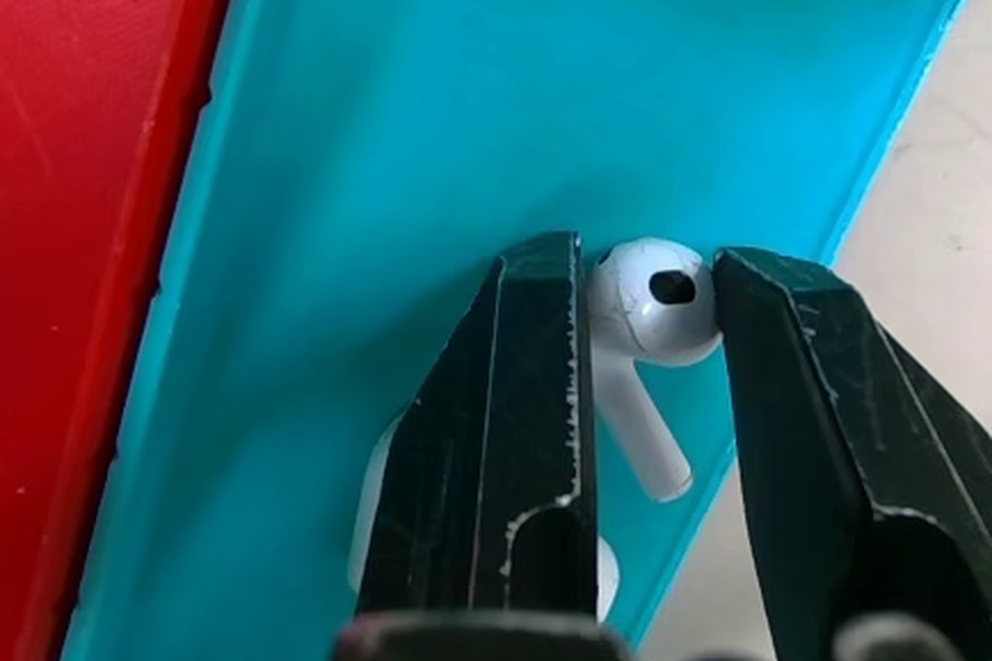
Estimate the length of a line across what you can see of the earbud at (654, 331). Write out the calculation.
Actual size ≈ 3.2 cm
Edge pixels: (650, 238), (664, 501)
Apparent size = √((664 - 650)² + (501 - 238)²) = 263 px
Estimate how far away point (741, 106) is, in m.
0.106
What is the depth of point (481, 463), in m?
0.063
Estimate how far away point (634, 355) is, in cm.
9.9
